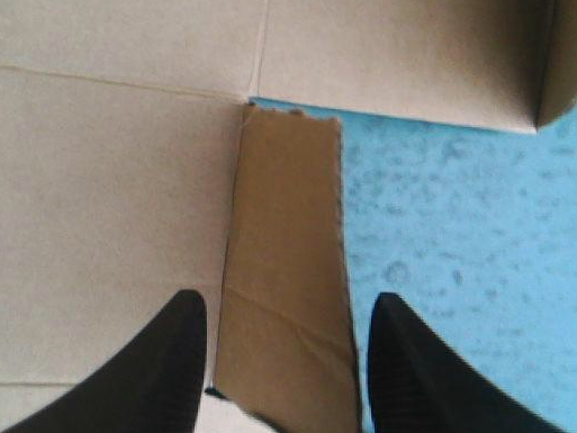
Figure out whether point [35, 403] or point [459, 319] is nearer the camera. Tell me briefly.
Going with point [35, 403].
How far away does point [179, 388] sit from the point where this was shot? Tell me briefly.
It's 3.8 inches away.
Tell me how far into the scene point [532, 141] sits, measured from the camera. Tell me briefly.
The depth is 8.3 inches.
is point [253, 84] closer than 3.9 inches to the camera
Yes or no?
No
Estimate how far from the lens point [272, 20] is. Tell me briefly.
Roughly 7.2 inches from the viewpoint.
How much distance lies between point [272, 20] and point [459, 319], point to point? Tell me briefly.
It's about 5.1 inches.
